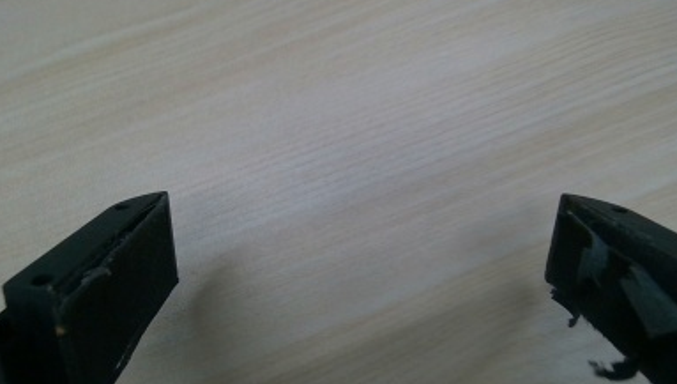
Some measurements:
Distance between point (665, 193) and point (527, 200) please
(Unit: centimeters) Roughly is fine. 4 cm
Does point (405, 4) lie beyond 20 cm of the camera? no
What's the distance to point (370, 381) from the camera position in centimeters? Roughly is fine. 10 cm
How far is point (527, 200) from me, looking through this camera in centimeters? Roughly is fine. 11 cm
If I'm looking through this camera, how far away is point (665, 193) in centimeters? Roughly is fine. 11 cm
